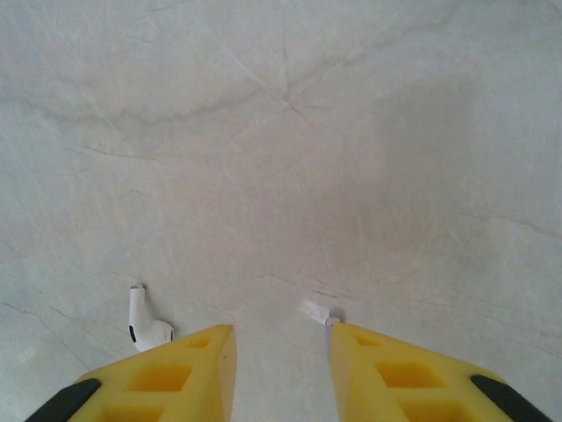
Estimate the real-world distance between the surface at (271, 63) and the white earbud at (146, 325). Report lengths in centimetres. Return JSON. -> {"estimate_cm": 12.2}
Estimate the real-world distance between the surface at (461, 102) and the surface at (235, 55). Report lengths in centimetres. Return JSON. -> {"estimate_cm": 7.3}
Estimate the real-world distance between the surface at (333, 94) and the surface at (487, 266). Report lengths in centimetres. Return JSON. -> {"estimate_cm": 7.2}
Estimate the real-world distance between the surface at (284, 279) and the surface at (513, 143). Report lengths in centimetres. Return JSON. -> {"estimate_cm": 8.6}
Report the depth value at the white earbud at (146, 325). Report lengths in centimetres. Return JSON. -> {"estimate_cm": 15.5}
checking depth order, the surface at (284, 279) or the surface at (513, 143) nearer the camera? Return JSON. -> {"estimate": "surface at (513, 143)"}
